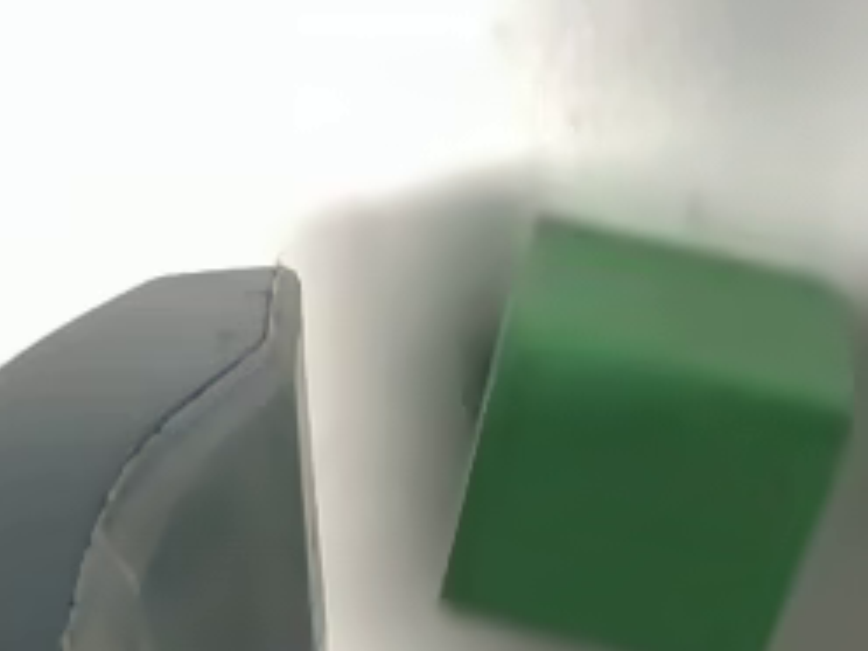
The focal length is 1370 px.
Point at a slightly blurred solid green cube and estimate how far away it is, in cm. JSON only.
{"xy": [652, 446], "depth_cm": 15.4}
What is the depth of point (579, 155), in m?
0.182
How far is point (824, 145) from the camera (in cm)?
17.3
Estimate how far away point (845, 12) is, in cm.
16.6
